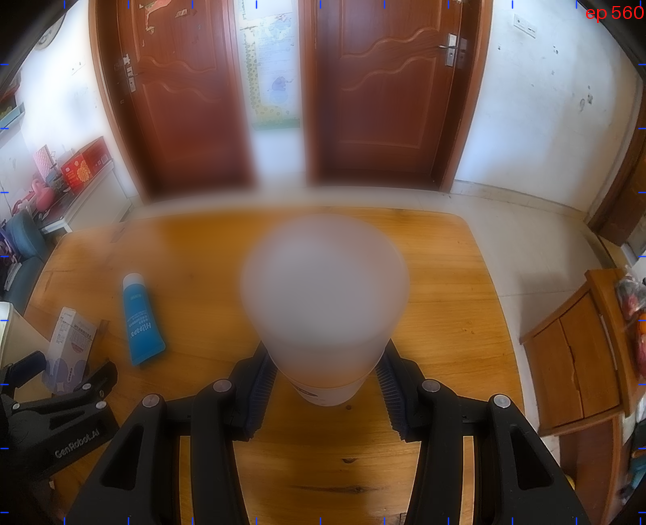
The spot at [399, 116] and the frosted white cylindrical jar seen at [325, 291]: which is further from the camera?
the spot at [399, 116]
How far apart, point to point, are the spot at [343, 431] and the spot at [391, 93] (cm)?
150.1cm
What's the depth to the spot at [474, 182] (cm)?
133.6cm
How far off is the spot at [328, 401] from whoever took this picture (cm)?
11.3cm
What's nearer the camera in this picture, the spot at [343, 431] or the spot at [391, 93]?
the spot at [343, 431]
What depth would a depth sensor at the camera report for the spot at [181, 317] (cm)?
17.6cm
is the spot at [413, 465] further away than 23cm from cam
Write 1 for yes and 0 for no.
0
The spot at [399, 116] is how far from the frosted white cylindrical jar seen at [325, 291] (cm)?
152.8cm
